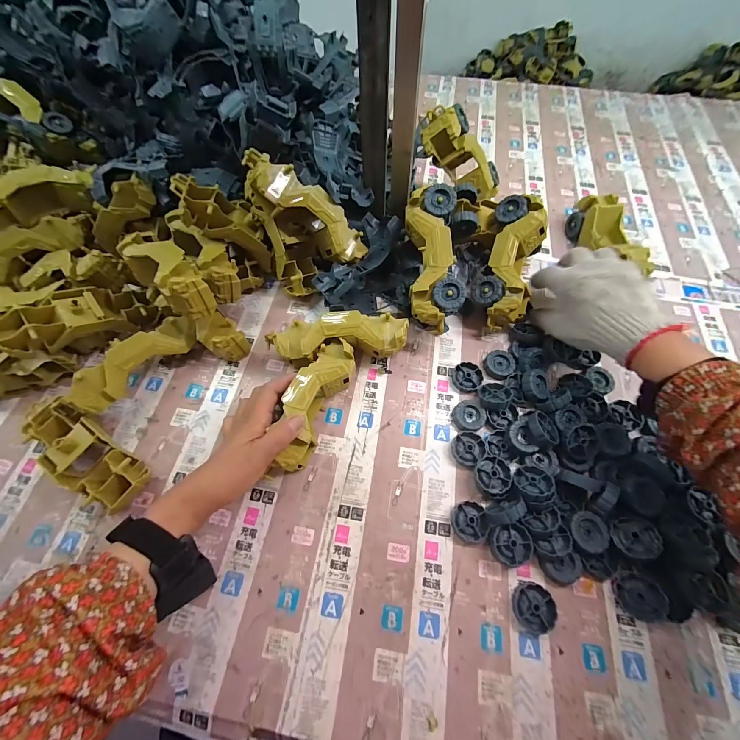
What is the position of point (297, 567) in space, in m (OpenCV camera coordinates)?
(-0.075, 0.204, 0.326)

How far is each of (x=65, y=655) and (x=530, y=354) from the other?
19.02 inches

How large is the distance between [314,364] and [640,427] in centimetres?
40.3

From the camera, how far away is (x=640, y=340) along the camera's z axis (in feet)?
0.996

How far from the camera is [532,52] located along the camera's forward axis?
4.088 feet

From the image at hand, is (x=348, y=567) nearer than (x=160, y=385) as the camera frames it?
Yes

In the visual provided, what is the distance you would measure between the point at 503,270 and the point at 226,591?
0.482m

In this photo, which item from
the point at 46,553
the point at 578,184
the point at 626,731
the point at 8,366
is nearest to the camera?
the point at 626,731

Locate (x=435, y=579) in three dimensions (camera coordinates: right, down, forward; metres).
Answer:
(0.067, 0.214, 0.322)

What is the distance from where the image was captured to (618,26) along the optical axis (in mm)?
1254

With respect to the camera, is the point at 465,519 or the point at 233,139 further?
the point at 233,139

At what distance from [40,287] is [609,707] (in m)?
0.822

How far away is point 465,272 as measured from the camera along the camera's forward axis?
46.9cm

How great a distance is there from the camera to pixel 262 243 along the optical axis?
43.7 centimetres

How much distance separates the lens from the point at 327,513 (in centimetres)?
34.6

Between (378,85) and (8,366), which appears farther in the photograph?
(8,366)

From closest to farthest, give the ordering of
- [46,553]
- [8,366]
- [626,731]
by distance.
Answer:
[626,731]
[46,553]
[8,366]

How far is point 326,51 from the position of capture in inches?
18.59

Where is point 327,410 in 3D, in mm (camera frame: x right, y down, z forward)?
(-53, 51, 397)

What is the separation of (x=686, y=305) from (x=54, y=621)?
2.523ft

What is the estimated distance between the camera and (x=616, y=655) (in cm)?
29.8

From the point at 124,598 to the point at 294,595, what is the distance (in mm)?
151

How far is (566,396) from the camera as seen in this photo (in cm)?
37.1
